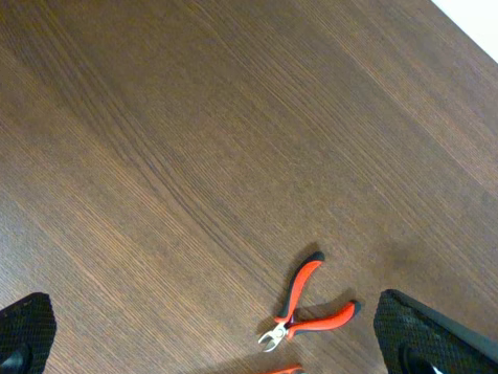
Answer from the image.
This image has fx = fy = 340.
How far is the pliers @ (x=290, y=328) from the end of the gripper fingers? A rough figure will do.
The pliers @ (x=290, y=328) is 269 millimeters away.

